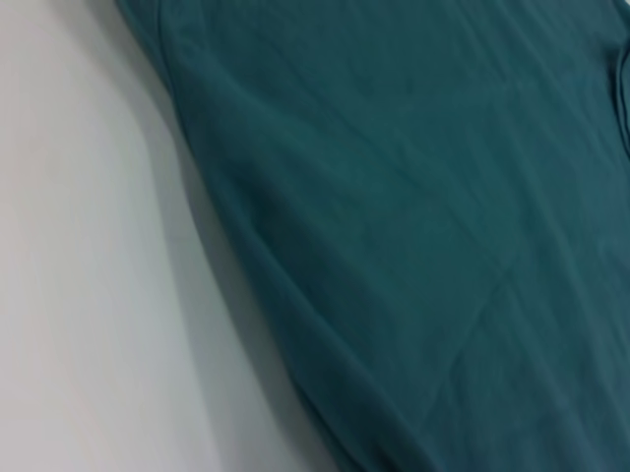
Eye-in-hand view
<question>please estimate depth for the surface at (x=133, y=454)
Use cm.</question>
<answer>18.1 centimeters</answer>
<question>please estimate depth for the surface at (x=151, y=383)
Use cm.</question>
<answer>19.2 centimeters</answer>
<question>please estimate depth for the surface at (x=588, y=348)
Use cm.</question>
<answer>30.4 centimeters</answer>
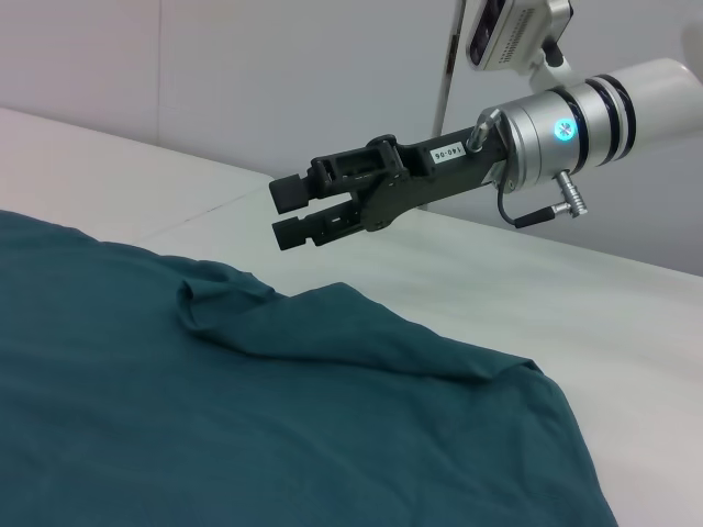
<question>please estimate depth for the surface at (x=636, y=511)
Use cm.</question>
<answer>35.7 centimeters</answer>
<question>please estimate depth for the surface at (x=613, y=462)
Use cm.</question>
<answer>39.4 centimeters</answer>
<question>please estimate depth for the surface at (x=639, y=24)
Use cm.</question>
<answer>65.7 centimeters</answer>
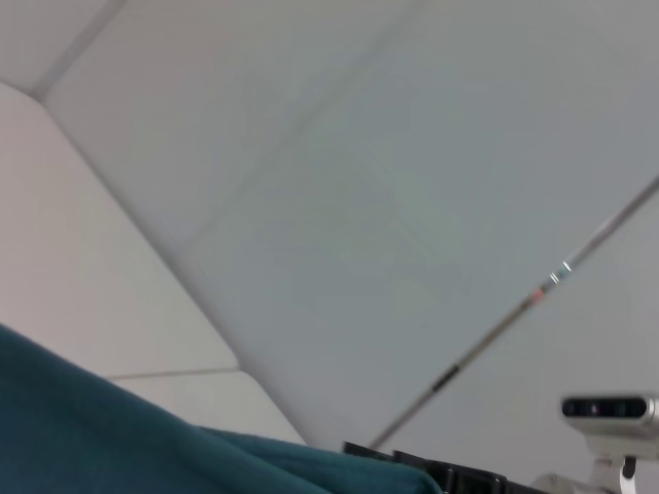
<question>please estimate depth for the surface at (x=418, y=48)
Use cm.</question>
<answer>77.3 centimeters</answer>
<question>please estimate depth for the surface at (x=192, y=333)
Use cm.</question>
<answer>78.4 centimeters</answer>
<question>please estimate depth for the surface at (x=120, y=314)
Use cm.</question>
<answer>68.7 centimeters</answer>
